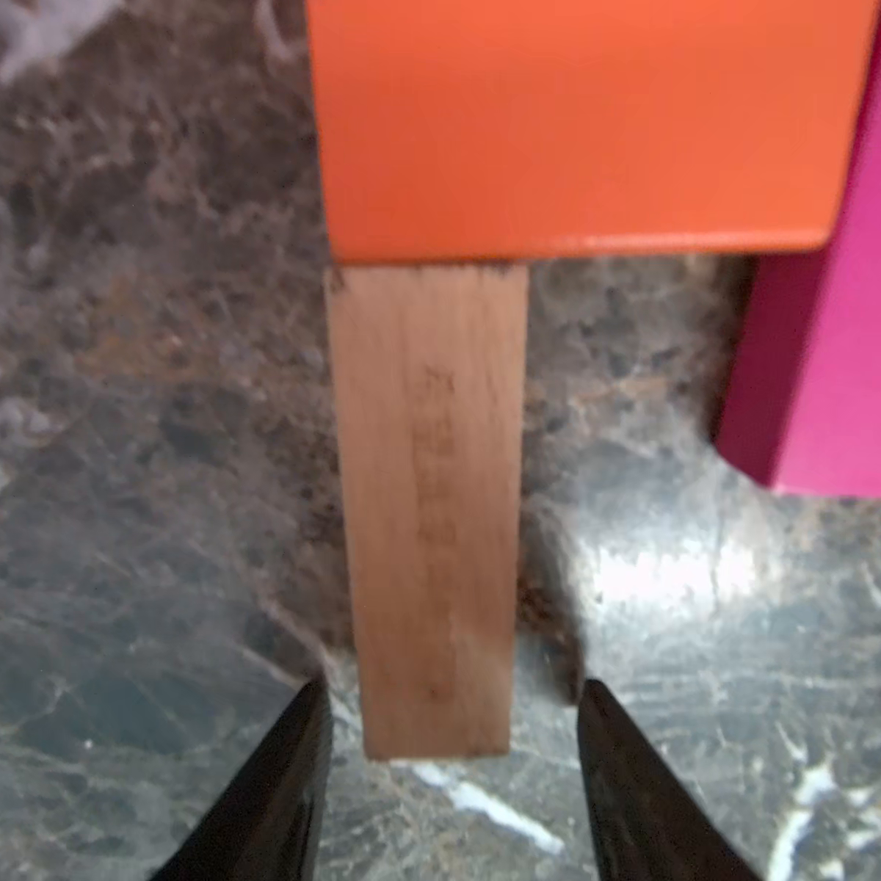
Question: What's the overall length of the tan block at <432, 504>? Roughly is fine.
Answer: 7 centimeters

